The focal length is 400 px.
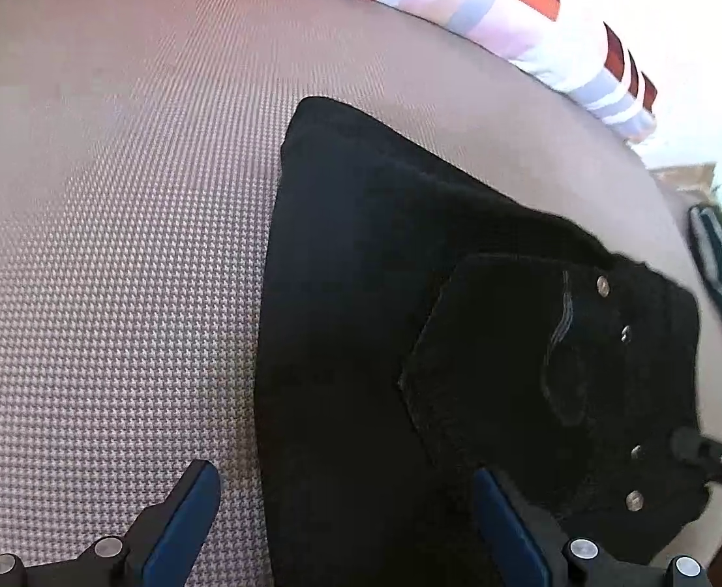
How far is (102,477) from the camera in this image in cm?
9.8

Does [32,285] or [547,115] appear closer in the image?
[32,285]

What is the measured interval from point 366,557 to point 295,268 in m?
0.097

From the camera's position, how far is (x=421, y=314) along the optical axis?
141 mm

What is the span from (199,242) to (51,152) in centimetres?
9.4

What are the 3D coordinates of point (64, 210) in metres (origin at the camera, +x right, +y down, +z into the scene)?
(-0.121, -0.040, 0.131)

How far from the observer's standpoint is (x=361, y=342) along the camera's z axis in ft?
0.433

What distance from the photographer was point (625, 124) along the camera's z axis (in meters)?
0.513

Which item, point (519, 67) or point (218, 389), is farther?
point (519, 67)

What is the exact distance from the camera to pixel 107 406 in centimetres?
10.9

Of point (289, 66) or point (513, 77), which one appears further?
point (513, 77)

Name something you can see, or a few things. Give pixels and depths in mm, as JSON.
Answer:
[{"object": "bed", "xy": [49, 308], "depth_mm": 113}, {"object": "black pants", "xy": [407, 411], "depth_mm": 125}]

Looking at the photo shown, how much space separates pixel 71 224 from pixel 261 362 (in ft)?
0.324

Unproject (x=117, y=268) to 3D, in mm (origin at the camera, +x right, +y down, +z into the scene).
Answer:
(-91, -13, 132)

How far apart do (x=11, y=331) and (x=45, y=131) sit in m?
0.107

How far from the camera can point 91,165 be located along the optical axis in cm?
14.5

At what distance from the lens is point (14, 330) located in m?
0.104

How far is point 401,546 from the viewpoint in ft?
0.337
